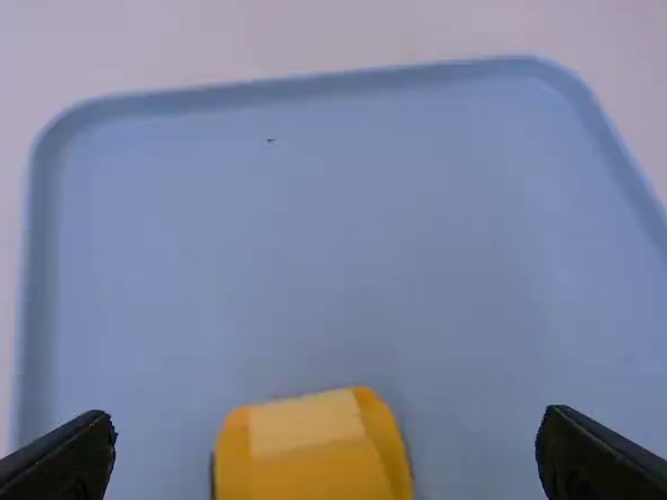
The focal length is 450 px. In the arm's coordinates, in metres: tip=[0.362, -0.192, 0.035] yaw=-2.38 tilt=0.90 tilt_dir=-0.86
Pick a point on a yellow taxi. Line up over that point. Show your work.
Yellow taxi: pixel (315, 481)
Spot straight below the gripper: (321, 447)
Error right in the image ≈ -0.001 m
Error up in the image ≈ -0.010 m
Image right, in the arm's axes = (cos(yaw), sin(yaw)) = (cos(-2.38), sin(-2.38)) = (-0.724, -0.690)
Image up, in the arm's axes = (-sin(yaw), cos(yaw)) = (0.690, -0.724)
Move = error right × image right + error up × image up = -0.001 × (-0.724, -0.690) + (-0.010) × (0.690, -0.724) = (-0.006, 0.008) m
Target = tip + move = (0.362, -0.192) + (-0.006, 0.008) = (0.356, -0.184) m
Length of the move = √((-0.006)² + 0.008²) = 0.010 m
Lined up already (within 0.02 m)? 0.010 < 0.02, so yes
